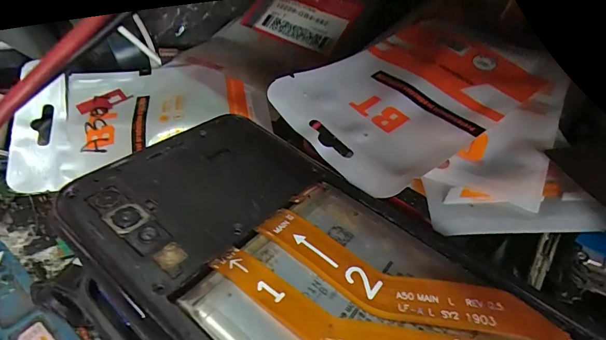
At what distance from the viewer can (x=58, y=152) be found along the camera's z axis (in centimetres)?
17.5

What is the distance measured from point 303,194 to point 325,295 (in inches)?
1.34

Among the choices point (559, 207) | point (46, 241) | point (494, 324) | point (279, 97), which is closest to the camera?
point (494, 324)

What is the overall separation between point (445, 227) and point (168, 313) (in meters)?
0.092

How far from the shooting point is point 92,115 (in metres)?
0.189

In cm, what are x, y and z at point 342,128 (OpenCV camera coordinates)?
(1.6, -1.6, 14.8)

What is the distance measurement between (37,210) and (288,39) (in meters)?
0.173

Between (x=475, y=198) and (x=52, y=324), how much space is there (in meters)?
0.165

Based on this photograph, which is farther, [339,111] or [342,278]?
[339,111]

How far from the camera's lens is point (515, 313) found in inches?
3.73

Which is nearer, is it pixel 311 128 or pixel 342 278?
pixel 342 278

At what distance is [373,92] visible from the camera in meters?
0.167

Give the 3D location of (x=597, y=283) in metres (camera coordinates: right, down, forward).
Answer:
(0.095, 0.037, 0.119)

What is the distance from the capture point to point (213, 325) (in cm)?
8.0

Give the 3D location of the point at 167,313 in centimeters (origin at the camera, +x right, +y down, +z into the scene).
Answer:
(-3.0, 3.2, 8.2)

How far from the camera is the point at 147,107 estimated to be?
0.183 m

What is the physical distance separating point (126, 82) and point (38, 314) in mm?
123

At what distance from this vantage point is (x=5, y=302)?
14.9 cm

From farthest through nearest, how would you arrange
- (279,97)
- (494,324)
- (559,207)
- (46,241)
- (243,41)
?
1. (243,41)
2. (46,241)
3. (279,97)
4. (559,207)
5. (494,324)

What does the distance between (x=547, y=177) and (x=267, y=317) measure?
112 millimetres

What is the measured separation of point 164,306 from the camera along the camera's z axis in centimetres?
8.3

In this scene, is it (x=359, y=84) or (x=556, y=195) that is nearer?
(x=556, y=195)

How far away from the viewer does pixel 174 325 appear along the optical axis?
0.080m
